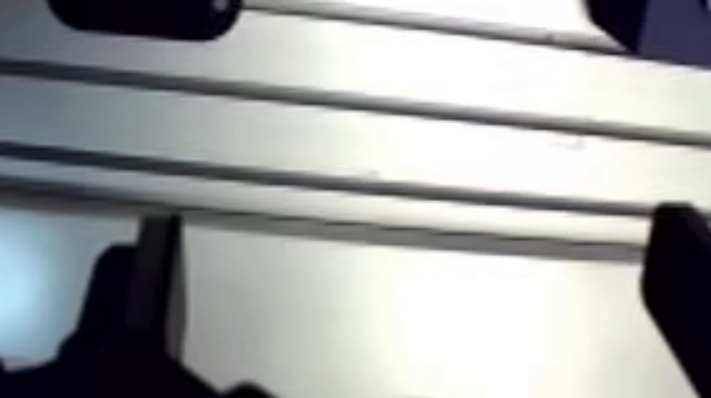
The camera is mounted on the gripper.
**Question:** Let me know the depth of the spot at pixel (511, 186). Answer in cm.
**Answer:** 56.9 centimetres

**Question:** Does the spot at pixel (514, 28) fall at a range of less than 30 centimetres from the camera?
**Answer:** no

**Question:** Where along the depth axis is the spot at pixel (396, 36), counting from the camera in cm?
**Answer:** 52.2 centimetres

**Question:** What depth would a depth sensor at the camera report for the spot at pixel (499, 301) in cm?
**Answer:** 59.1 centimetres

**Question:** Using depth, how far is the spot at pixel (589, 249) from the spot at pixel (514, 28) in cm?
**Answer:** 15.1 centimetres

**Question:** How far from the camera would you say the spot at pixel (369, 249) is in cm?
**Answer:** 56.5 centimetres

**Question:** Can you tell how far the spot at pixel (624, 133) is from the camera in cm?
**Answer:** 56.7 centimetres

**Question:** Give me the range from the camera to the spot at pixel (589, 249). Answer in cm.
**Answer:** 59.2 centimetres

